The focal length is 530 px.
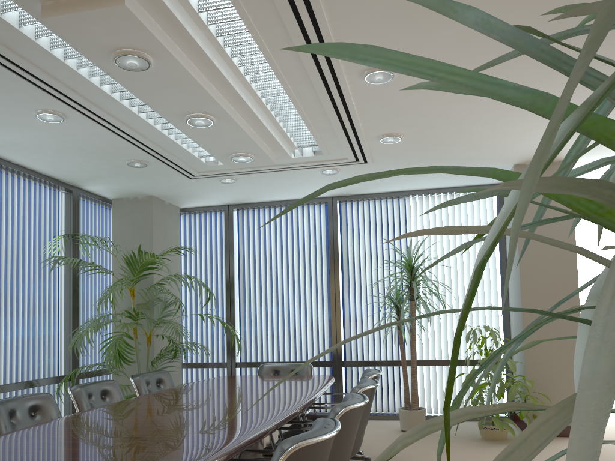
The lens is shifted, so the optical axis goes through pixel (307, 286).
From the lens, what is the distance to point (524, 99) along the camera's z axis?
12.6 inches

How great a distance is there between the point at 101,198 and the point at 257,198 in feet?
6.74

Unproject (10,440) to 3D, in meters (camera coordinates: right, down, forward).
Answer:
(-1.52, 0.79, 2.71)

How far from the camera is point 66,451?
8.04ft

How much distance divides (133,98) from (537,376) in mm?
4909

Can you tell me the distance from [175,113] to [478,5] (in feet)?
7.01

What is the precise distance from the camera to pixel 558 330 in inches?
229

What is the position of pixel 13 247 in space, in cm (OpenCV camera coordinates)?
(-308, -42, 554)

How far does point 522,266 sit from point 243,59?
3.92m

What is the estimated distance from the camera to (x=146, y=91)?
3.48 metres

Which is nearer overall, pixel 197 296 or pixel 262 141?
pixel 262 141

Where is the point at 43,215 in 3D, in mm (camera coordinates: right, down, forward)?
(-3015, -819, 6050)

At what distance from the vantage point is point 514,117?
4607 millimetres

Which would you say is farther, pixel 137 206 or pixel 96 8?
pixel 137 206

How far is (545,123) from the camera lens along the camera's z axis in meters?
4.76

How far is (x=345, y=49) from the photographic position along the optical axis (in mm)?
321

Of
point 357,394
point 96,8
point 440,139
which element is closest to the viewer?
point 96,8

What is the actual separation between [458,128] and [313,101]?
1.49m

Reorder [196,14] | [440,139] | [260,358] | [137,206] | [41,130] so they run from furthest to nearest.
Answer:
[260,358] > [137,206] > [440,139] > [41,130] > [196,14]

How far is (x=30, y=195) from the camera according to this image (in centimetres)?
590

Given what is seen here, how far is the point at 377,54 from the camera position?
32 cm

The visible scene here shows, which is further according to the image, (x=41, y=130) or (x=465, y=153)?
(x=465, y=153)

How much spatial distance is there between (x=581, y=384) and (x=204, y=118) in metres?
4.00
